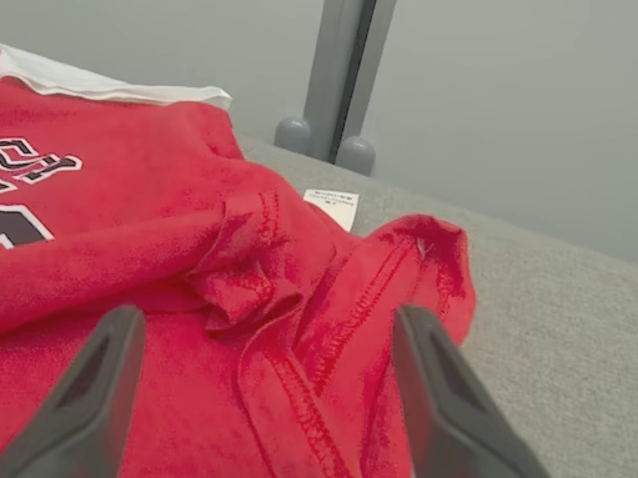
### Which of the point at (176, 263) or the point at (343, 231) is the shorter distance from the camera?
point at (176, 263)

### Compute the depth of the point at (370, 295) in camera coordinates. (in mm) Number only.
217

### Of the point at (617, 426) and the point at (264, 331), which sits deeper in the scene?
point at (617, 426)

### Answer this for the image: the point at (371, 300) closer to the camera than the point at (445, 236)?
yep

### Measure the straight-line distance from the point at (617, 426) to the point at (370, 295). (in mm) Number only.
97

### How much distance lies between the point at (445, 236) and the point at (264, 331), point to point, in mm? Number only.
116

